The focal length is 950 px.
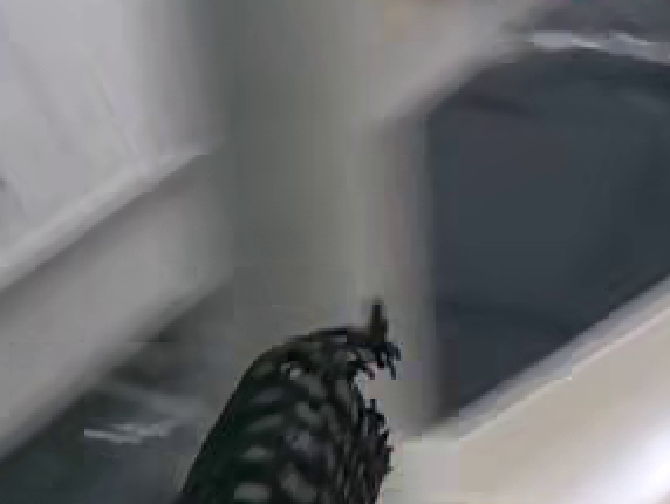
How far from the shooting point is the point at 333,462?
0.265 ft

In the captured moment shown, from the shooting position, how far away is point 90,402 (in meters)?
0.262

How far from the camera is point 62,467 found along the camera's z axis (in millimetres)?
242

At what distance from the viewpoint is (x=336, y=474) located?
0.080 metres

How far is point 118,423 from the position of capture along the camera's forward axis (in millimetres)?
254
